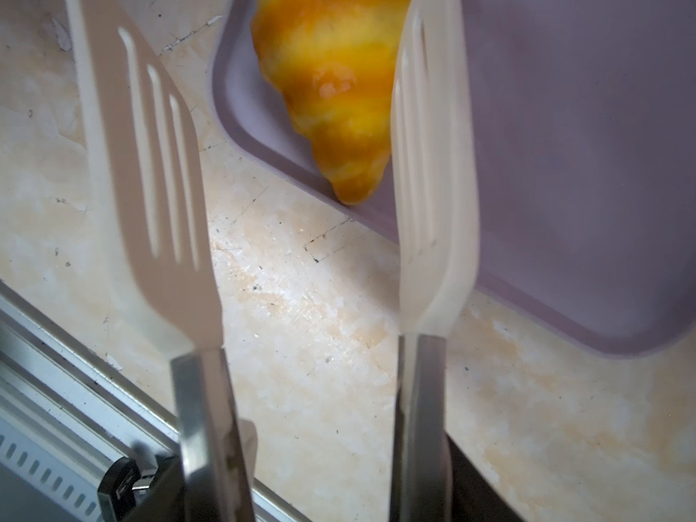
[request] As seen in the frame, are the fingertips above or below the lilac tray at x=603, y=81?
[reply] Below
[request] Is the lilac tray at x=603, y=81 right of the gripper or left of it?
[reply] Right
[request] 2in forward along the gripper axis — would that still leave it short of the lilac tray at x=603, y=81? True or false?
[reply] True
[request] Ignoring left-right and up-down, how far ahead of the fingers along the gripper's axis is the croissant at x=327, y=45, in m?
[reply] Approximately 0.068m
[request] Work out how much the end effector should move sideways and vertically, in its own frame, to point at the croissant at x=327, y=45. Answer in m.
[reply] Right by 0.005m / up by 0.104m
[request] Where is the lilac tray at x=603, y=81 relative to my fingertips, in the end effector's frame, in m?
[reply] Right by 0.134m / up by 0.094m / forward by 0.093m
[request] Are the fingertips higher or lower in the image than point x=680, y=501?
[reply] Higher
